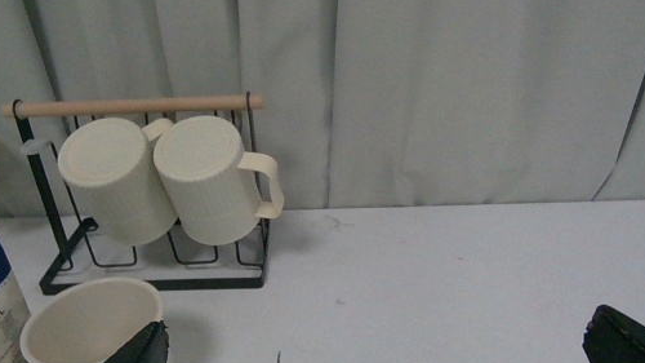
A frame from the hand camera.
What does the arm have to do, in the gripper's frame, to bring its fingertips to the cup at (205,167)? 3.8 inches to the left, 4.3 inches down, 11.8 inches forward
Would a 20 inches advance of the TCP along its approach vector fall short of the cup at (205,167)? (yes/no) No
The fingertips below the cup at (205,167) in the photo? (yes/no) Yes
